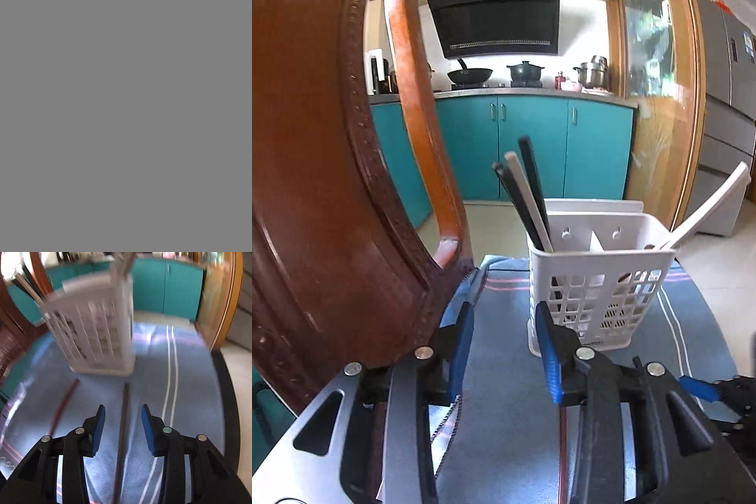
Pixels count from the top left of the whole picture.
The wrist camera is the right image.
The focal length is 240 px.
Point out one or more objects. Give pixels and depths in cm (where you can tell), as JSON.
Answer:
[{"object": "white spoon", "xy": [707, 209]}, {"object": "brown wooden chair", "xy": [300, 193]}, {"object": "white slotted utensil basket", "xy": [598, 286], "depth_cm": 21.0}]

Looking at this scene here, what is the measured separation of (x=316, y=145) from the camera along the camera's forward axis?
0.105 metres

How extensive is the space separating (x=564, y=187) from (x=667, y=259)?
1.394 m

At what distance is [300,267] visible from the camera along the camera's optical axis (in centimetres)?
9.6

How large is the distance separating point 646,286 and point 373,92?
47.56 inches

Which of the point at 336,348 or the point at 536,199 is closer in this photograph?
the point at 336,348

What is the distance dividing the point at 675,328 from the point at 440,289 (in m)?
0.328

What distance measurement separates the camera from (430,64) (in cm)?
138.8

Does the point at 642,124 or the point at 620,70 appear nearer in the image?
the point at 642,124

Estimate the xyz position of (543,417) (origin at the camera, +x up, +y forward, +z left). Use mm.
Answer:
(-176, 207, -42)

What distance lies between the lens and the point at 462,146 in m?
1.404

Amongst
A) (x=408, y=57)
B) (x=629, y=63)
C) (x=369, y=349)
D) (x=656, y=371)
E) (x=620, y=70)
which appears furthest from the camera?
(x=620, y=70)

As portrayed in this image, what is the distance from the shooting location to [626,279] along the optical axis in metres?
0.210

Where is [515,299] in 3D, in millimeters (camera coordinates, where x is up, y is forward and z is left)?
(-70, 348, -17)

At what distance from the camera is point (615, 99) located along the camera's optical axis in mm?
1113

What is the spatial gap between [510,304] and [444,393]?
11.01 inches

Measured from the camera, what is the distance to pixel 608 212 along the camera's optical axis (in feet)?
0.788

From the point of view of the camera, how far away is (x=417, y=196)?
4.194ft
